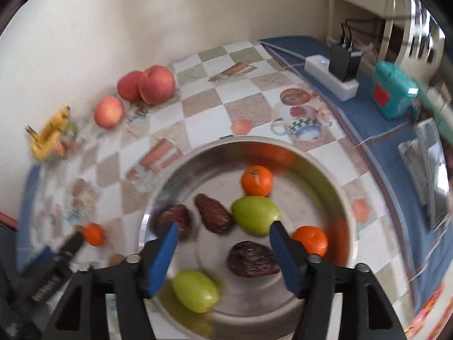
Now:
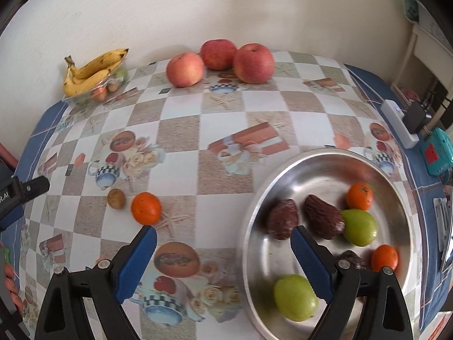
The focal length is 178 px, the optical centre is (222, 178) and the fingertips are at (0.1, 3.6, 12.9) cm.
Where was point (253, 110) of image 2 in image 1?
[155, 131]
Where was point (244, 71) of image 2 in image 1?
[146, 96]
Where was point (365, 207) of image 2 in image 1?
[259, 191]
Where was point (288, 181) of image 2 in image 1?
[177, 187]
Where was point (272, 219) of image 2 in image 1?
[160, 225]
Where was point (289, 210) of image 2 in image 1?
[170, 215]
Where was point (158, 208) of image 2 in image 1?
[99, 232]
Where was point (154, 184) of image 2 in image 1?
[99, 215]
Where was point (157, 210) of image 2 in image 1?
[99, 234]
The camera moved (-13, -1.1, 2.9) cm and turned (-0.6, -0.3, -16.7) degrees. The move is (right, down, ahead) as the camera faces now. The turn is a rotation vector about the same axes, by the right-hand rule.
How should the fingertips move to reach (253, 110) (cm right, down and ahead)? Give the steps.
Same point in image 1: (155, 131)
Lens distortion: too large to triangulate
Depth: about 25.0 cm
Right of the camera: about 4.7 cm
Down from the camera: about -10.1 cm
From the fingertips = (right, down, depth) - fingertips = (4.7, -10.1, 25.0) - (0.1, 3.6, 12.9) = (4.6, -13.7, 12.1) cm
Would closing now pinch that exact spot? no
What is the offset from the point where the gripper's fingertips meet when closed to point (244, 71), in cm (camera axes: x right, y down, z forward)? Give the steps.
Same point in image 1: (146, 96)
Lens distortion: too large to triangulate
Depth: about 26.5 cm
Right of the camera: about 3.8 cm
Down from the camera: about -18.5 cm
From the fingertips = (right, down, depth) - fingertips = (3.8, -18.5, 26.5) - (0.1, 3.6, 12.9) = (3.7, -22.1, 13.6) cm
Would closing now pinch that exact spot? no
